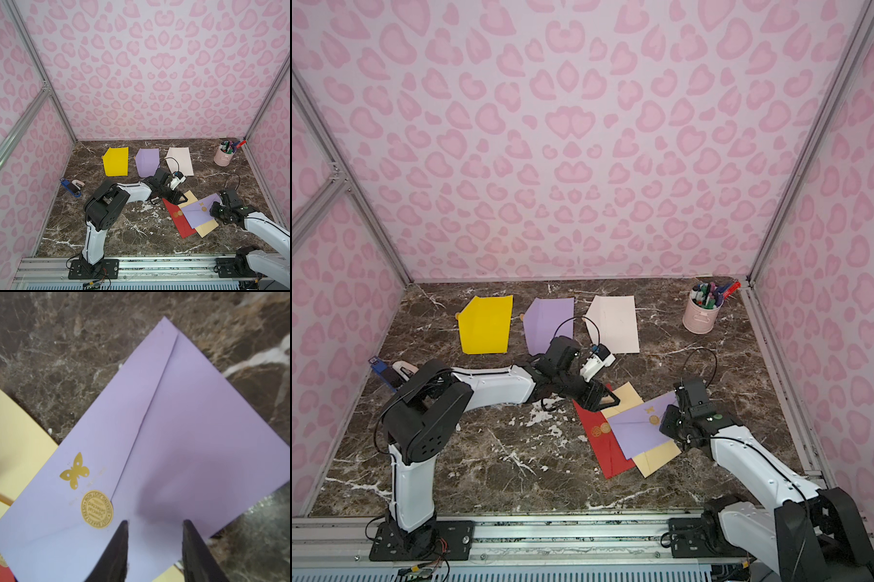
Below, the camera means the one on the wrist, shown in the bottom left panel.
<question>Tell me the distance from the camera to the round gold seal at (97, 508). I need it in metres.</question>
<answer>0.121 metres</answer>
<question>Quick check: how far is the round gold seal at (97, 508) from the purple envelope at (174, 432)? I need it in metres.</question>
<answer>0.077 metres</answer>
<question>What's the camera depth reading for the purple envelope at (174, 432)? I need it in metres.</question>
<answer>0.099 metres</answer>
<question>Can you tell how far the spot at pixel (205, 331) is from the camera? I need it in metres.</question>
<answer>0.090 metres</answer>
